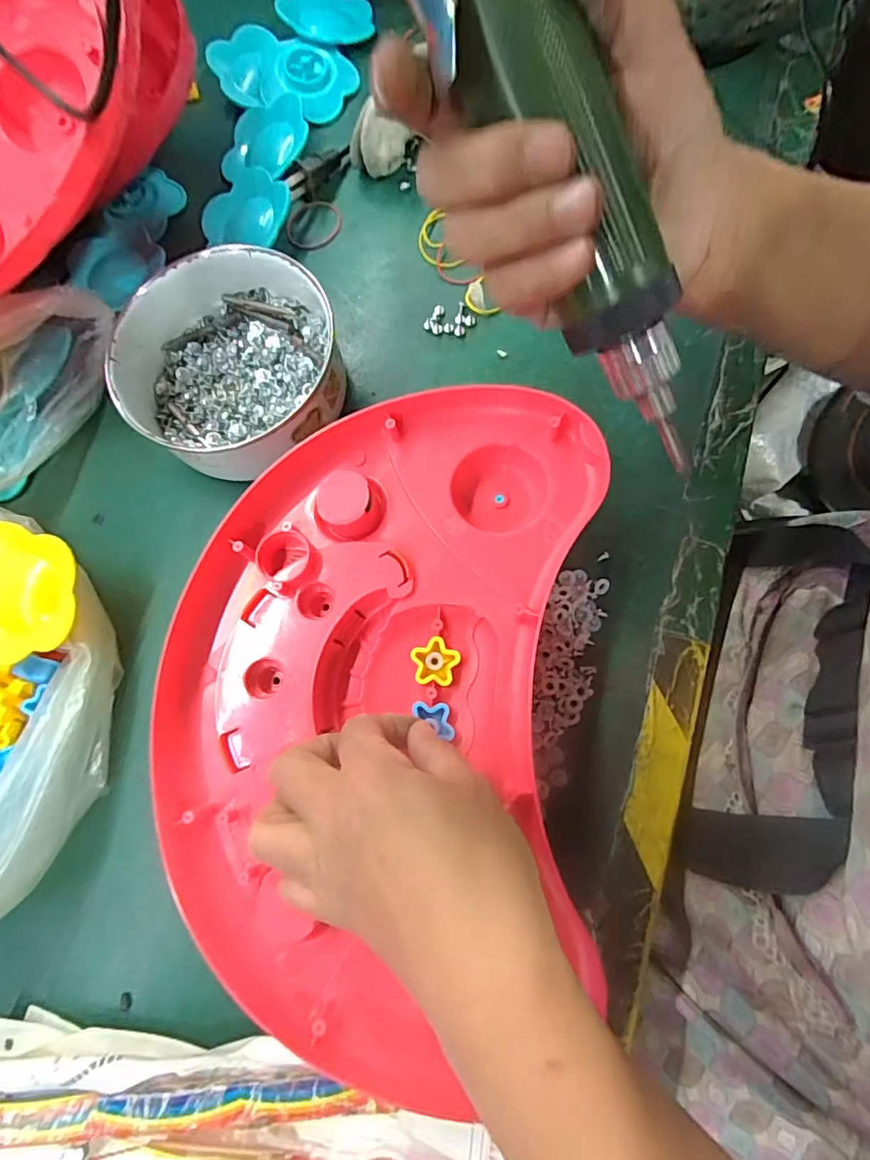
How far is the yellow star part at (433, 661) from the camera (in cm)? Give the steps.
Edge pixels: (439, 636), (439, 687)
True size ≈ 2.9 cm
Apparent size = 687 − 636 = 51 px
Focal length ≈ 540 px
Distance from the camera = focal length × true size / apparent size = 540 × 2.9 / 51 = 30.7 cm
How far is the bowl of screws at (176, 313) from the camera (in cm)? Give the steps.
Edge pixels: (104, 371), (346, 371)
True size ≈ 15.6 cm
Apparent size = 346 − 104 = 242 px
Distance from the camera = focal length × true size / apparent size = 540 × 15.6 / 242 = 34.8 cm
